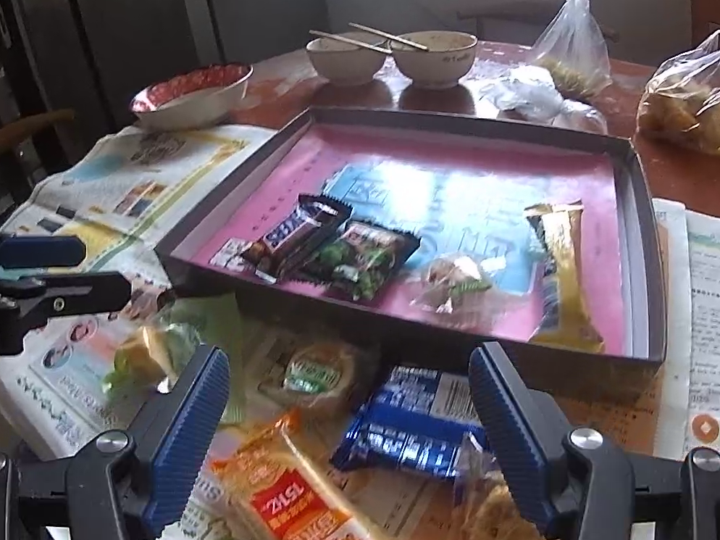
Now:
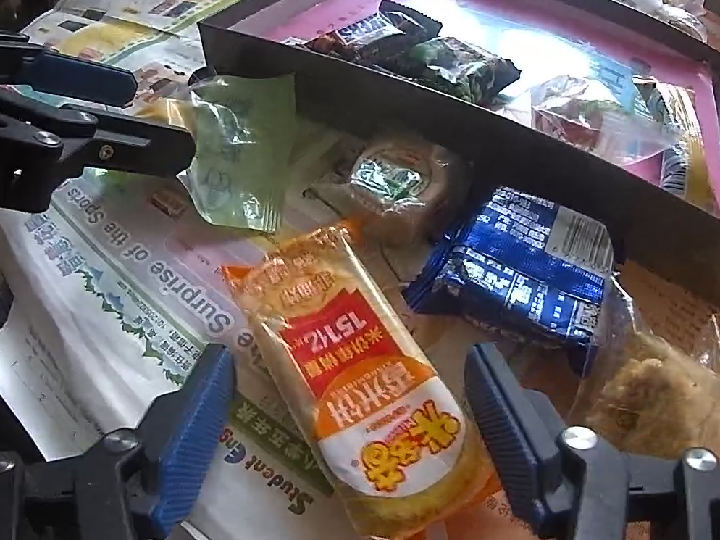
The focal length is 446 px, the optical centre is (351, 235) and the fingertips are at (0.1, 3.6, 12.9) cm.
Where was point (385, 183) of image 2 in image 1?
[308, 383]
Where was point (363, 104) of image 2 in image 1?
[290, 311]
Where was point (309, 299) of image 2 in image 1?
[266, 478]
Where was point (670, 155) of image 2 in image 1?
[544, 296]
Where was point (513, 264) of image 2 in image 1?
[405, 429]
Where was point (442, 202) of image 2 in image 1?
[353, 387]
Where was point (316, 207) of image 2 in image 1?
[268, 400]
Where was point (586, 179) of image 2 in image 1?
[463, 346]
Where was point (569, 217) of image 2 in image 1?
[449, 381]
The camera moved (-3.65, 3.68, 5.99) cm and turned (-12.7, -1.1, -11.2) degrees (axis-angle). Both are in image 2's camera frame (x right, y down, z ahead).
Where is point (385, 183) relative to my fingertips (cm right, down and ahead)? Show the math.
Same point in image 1: (308, 383)
Lens distortion: too large to triangulate
Estimated depth ~ 15.4 cm
Right of the camera = (x - centre x) * depth / focal length = (385 - 351) * 15.4 / 446 = 1.2 cm
Down from the camera = (y - centre y) * depth / focal length = (183 - 235) * 15.4 / 446 = -1.8 cm
From the fingertips = (right, down, depth) - fingertips = (1.2, -1.8, 15.4) - (0.1, 3.6, 12.9) = (1.1, -5.4, 2.5) cm
Between the fingers? no
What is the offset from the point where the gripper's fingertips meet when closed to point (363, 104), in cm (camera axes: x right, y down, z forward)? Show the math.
Same point in image 1: (290, 311)
Lens distortion: small
Without the rotation = (290, 311) rotated by (12.7, 1.1, 11.2) degrees = (295, 200)
Shift in y = 200 - 104 = 96 px
Pixels from centre = 200 - 235 = -35 px
Depth = (focal length * move down - pixels from centre * move ahead) / shift = (446 * 3.68 - (-35) * 5.99) / 96 = (1641.28 - (-209.65)) / 96 = 1850.93 / 96 = 19.3 cm
Right of the camera = (x - centre x) * depth / focal length = (363 - 351) * 19.3 / 446 = 0.5 cm
Down from the camera = (y - centre y) * depth / focal length = (104 - 235) * 19.3 / 446 = -5.7 cm
From the fingertips = (right, down, depth) - fingertips = (0.5, -5.7, 19.3) - (0.1, 3.6, 12.9) = (0.4, -9.3, 6.4) cm
Between the fingers? no
